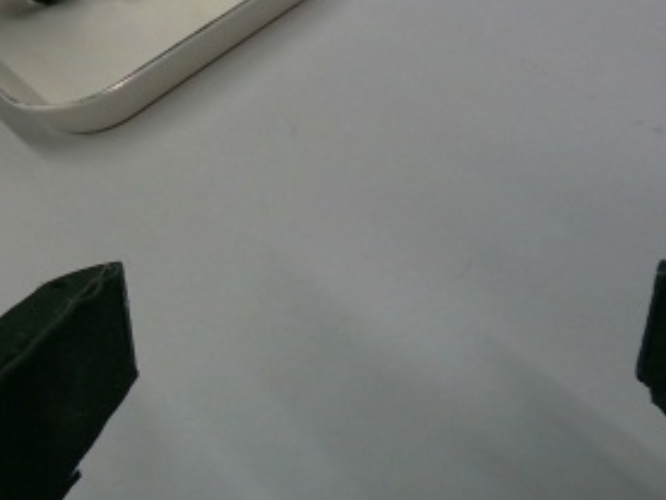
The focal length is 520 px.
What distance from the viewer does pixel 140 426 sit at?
127 millimetres

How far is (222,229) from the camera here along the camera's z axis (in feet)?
0.52

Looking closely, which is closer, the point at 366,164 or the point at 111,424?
the point at 111,424

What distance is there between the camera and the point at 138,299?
14.8cm

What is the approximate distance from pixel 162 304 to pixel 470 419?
87mm

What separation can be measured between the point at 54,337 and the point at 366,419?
0.07m

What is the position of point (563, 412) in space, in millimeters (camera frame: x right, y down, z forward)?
(52, 37, 118)

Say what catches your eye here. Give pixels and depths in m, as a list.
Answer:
- tray (188, 56): 0.191 m

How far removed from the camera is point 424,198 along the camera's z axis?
157 mm

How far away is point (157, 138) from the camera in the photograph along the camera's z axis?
0.608 ft

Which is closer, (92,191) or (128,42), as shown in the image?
(92,191)

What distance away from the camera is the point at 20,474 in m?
0.06

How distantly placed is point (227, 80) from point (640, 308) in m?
0.16

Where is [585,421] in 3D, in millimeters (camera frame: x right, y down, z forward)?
(56, 38, 116)

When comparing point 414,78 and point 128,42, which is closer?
point 414,78

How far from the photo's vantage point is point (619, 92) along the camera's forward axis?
173mm

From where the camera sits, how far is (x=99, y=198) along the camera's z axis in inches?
6.79
